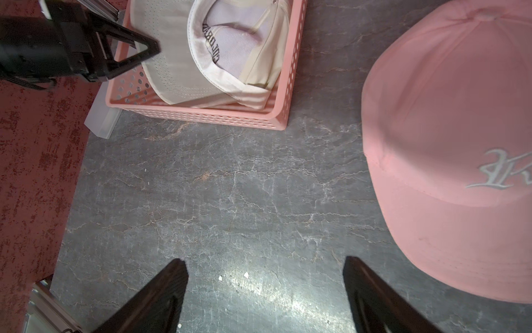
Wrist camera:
What 3D move, in the hand's own frame, puts the fingertips on the pink baseball cap? A rough figure will do. -> 148 mm to the right, 69 mm up, 97 mm forward
How far must the fingertips go to be at the pink perforated basket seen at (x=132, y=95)? A rough figure will do. -> 416 mm
